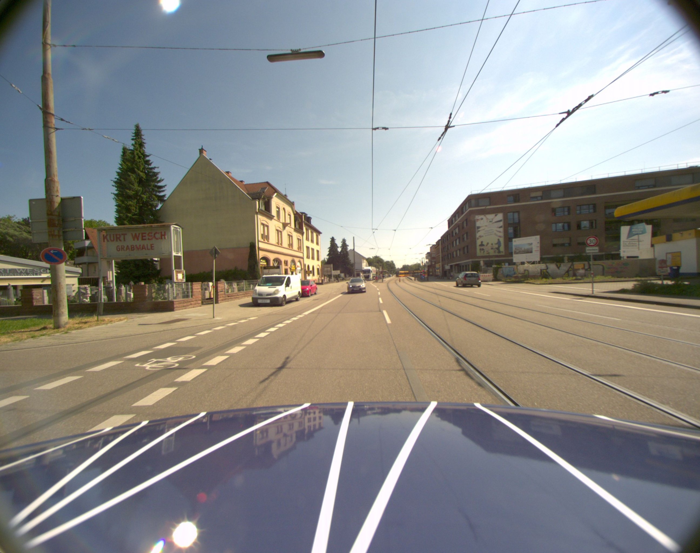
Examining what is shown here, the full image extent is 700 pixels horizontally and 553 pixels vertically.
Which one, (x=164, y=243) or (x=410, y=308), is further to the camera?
(x=164, y=243)

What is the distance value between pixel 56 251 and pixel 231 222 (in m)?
67.2

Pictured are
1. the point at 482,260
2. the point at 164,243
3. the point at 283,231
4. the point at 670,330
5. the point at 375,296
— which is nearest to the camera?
the point at 670,330

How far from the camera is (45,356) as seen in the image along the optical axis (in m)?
6.02

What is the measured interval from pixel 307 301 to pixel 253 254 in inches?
442

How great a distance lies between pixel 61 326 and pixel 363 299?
1391 cm

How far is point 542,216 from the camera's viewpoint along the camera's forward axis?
47.0m

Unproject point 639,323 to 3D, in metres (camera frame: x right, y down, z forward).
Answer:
(8.10, 1.26, 6.92)

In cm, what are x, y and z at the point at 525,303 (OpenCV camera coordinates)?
(845, 117, 1192)

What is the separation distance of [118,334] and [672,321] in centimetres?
1707

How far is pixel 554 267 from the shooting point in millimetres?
28961

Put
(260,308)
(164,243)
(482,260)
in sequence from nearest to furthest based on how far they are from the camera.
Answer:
(164,243), (260,308), (482,260)

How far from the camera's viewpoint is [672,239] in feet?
66.4

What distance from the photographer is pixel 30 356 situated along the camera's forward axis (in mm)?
5983

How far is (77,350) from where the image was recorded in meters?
6.37

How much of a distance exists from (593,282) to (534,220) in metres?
32.2

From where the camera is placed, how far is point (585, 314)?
8.58 meters

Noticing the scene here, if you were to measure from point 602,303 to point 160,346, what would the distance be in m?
17.7

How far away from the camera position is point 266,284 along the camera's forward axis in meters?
16.6

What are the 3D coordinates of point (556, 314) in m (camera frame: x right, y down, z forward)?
(7.22, 1.25, 8.66)

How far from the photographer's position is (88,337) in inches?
304

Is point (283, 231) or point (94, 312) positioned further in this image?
point (283, 231)

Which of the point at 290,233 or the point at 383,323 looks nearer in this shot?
the point at 383,323
